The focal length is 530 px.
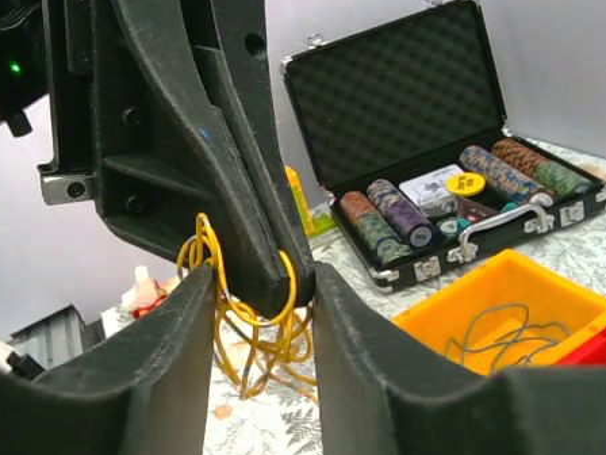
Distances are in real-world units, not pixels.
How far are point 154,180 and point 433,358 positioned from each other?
10.3cm

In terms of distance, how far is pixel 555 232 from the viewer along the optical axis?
0.645 m

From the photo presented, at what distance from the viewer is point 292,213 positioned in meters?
0.142

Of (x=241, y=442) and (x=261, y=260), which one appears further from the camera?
(x=241, y=442)

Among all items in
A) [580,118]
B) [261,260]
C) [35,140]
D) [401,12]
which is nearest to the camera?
[261,260]

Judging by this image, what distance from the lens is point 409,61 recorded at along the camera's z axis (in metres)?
0.764

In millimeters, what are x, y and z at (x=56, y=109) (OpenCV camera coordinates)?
(-82, -39, 170)

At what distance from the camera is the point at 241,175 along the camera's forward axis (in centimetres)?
14.0

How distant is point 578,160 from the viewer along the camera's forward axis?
765mm

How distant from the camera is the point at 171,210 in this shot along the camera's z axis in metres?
0.166

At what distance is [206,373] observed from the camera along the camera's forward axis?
0.345ft

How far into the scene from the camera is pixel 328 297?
0.379ft

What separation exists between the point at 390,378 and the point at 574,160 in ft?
2.608

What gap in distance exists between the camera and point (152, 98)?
16.3 centimetres

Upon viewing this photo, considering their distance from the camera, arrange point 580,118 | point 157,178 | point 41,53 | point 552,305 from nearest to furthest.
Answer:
point 157,178 → point 41,53 → point 552,305 → point 580,118

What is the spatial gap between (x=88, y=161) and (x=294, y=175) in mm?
550

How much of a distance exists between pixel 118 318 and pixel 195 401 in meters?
0.694

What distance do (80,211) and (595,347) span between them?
2.100 ft

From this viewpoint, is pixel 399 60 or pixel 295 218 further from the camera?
pixel 399 60

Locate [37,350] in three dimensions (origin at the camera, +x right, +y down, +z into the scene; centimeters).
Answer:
(-37.3, 17.2, 72.7)

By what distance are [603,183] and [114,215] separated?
62.2cm

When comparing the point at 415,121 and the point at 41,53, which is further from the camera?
the point at 415,121

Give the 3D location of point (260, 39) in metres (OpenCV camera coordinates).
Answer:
(-0.013, -0.059, 0.164)
